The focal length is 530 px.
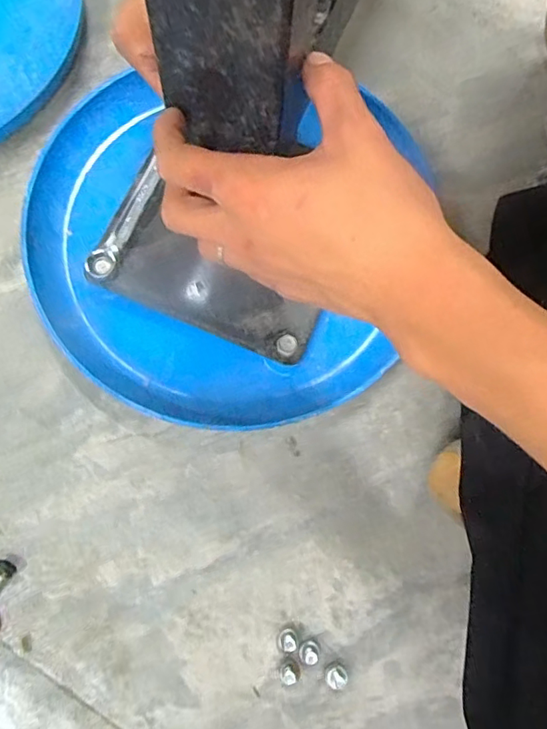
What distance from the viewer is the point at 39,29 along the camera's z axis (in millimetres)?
431

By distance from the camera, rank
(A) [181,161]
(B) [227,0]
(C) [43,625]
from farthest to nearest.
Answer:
(C) [43,625] → (A) [181,161] → (B) [227,0]

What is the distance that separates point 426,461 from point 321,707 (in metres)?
0.171

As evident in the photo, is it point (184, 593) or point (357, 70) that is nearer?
point (184, 593)

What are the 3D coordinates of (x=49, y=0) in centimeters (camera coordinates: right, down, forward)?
(-18.8, -30.4, 43.6)

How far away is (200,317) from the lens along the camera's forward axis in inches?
14.36

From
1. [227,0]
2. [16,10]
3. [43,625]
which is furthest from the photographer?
[16,10]

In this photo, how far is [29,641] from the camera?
1.087ft

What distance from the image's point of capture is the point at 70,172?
0.398m

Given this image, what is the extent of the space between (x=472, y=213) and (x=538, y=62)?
156 millimetres

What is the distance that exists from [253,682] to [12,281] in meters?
0.325

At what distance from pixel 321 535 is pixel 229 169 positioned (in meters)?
0.247

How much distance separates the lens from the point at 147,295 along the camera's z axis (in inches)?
14.36

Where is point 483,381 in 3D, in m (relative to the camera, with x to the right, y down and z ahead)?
(0.075, 0.006, 0.191)

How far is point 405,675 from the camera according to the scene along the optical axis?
13.46 inches

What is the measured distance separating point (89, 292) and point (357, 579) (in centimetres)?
27.3

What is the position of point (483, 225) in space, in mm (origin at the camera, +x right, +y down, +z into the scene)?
(166, -110, 423)

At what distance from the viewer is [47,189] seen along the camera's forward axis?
0.381 metres

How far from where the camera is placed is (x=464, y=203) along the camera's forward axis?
1.394 ft

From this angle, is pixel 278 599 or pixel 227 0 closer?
pixel 227 0

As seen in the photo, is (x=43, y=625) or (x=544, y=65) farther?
(x=544, y=65)

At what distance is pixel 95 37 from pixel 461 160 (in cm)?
31.9

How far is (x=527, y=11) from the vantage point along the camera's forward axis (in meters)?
0.472
